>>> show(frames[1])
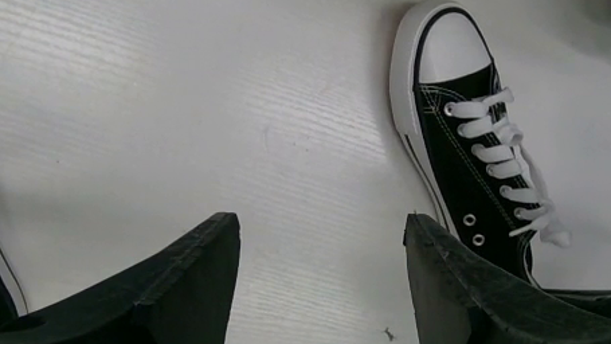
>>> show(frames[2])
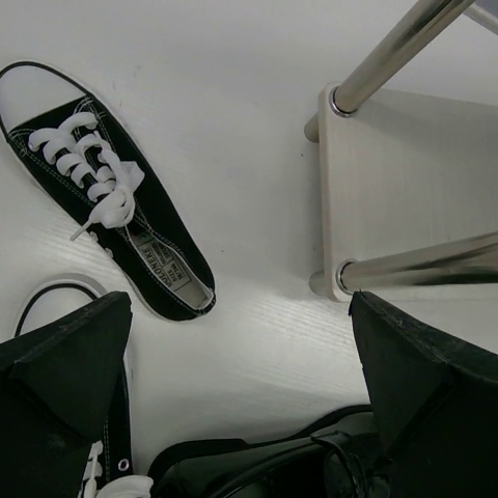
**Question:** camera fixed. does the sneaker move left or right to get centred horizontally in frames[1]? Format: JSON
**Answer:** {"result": "left"}

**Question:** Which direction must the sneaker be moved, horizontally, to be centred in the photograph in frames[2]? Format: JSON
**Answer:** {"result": "right"}

